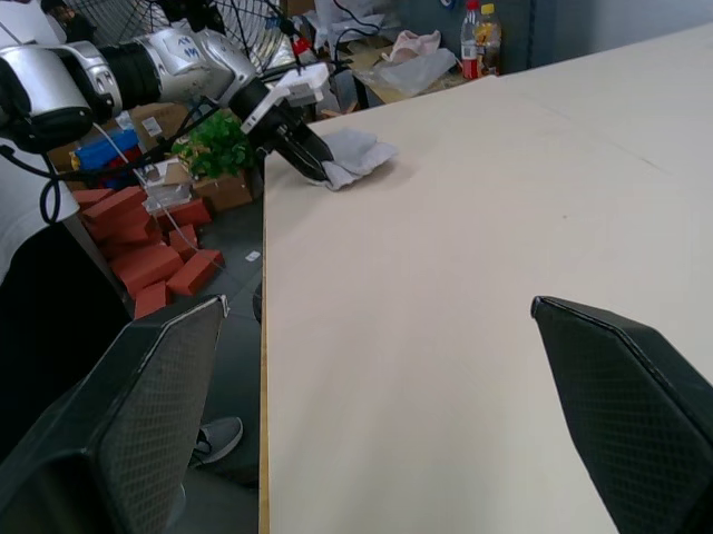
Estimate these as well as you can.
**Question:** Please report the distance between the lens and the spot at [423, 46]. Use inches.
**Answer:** 45.1 inches

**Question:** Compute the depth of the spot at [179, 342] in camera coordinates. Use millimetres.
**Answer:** 77 millimetres

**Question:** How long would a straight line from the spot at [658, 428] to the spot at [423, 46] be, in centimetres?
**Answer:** 124.5 centimetres

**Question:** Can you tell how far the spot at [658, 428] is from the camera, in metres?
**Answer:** 0.063 metres

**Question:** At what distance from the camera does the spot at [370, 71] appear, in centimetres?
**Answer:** 112.1 centimetres

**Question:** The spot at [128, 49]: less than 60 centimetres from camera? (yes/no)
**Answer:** yes

